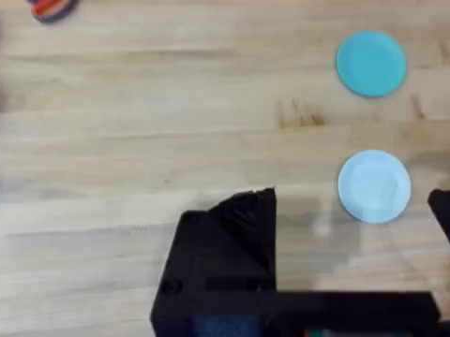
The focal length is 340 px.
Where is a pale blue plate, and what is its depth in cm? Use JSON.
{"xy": [375, 183], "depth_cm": 53.2}
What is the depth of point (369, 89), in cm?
55.1
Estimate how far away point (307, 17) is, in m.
0.567
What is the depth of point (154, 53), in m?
0.541
